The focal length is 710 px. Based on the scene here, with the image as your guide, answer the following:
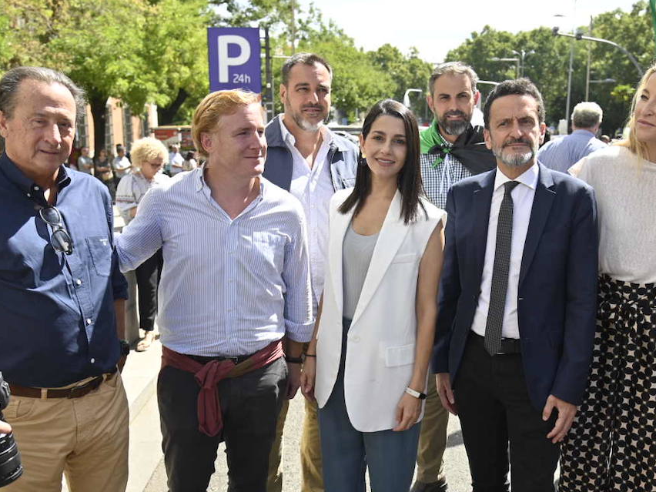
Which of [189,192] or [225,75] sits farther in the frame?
[225,75]

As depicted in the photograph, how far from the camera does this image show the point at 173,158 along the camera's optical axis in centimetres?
2467

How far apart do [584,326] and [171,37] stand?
72.9 ft

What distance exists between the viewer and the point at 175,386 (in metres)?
3.00

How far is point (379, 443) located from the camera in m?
3.04

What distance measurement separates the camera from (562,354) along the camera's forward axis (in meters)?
2.78

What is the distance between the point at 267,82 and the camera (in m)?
13.3

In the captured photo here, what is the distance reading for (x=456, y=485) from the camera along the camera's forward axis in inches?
170

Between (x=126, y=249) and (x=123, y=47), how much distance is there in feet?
61.5

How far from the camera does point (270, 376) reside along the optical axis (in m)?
3.09

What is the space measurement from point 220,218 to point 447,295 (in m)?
1.03

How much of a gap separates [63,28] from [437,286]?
63.9 feet

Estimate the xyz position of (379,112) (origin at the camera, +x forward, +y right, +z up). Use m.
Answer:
(3.07, 0.22, 0.57)

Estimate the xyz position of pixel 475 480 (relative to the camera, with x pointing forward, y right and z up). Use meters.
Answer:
(3.09, 0.66, -1.04)

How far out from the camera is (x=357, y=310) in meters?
2.96

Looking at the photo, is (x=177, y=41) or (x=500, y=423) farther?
(x=177, y=41)

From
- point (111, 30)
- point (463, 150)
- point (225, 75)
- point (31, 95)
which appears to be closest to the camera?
point (31, 95)

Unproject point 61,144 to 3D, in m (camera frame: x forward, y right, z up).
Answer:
(2.68, -0.95, 0.36)

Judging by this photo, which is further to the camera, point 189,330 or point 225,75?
point 225,75

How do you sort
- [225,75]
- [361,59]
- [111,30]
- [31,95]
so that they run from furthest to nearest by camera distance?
1. [361,59]
2. [111,30]
3. [225,75]
4. [31,95]

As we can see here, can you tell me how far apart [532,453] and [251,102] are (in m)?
1.90

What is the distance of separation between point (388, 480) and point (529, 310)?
98 centimetres

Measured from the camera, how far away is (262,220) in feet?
10.1
